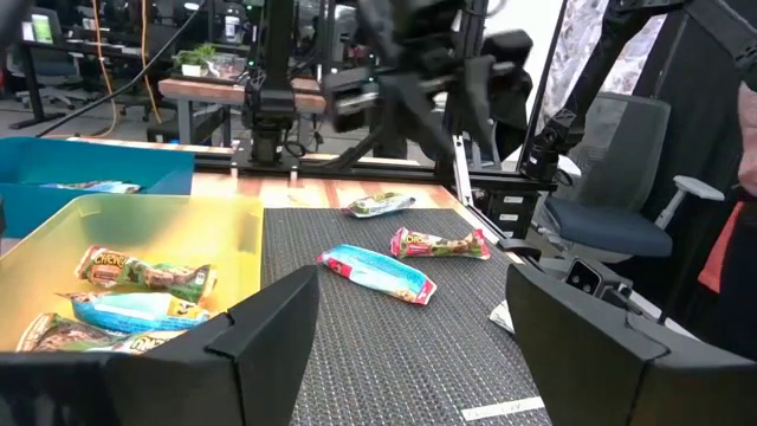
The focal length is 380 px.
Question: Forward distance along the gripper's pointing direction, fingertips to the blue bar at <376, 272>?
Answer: 28.2cm

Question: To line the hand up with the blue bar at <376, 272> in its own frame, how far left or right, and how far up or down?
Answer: 1.6cm to the left, then 14.7cm down

